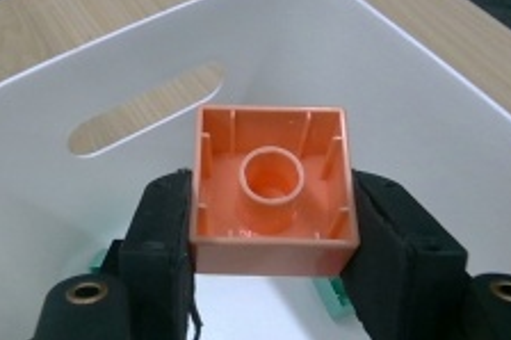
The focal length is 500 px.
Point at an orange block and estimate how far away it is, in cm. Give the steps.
Pixel: (274, 211)
Endpoints: (273, 108), (273, 274)
Span in pixels = 274 - 108 = 166 px
True span ≈ 3.3 cm
Distance from the camera = focal length * true span / span in pixels = 500 * 3.3 / 166 = 9.9 cm
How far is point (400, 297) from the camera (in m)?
0.074
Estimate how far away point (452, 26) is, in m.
0.416
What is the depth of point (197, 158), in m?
0.094
